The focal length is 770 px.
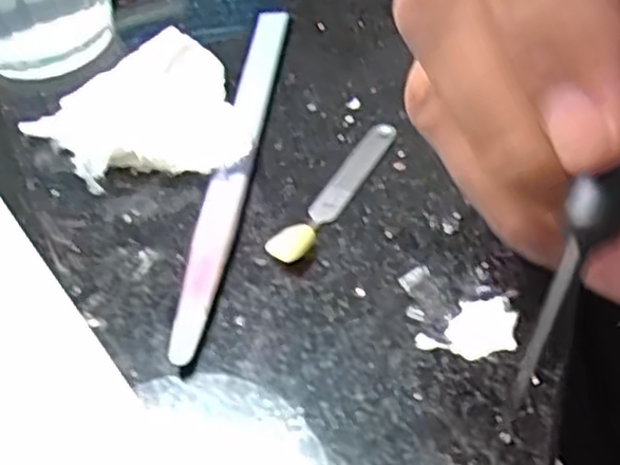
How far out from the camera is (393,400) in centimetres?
15.3

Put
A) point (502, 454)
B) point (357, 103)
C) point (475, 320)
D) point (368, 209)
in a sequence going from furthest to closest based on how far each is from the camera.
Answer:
point (357, 103)
point (368, 209)
point (475, 320)
point (502, 454)

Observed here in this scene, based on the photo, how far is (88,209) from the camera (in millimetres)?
203

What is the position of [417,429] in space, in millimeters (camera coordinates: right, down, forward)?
(21, 38, 147)

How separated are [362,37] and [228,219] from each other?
0.292 feet

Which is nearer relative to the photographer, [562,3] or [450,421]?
[562,3]

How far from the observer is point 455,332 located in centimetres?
16.2

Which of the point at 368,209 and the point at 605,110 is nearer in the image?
the point at 605,110

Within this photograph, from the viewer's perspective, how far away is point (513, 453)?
0.464 ft

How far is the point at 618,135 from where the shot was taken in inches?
3.92

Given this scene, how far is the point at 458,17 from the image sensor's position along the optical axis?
11.5 centimetres

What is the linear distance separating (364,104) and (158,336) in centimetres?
9.3

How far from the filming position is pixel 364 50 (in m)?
0.24

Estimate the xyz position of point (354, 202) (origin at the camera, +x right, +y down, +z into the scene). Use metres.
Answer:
(0.011, -0.008, 0.193)

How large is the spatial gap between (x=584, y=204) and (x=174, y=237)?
0.373 feet

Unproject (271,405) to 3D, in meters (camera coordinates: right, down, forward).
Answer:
(-0.008, 0.035, 0.154)

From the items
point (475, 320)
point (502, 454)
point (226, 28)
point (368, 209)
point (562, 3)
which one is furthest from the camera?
point (226, 28)

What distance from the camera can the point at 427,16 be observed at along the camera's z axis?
118 mm

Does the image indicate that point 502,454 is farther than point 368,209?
No

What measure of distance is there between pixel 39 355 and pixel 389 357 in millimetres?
76

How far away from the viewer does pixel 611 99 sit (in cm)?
9.9

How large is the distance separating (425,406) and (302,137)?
0.09 m
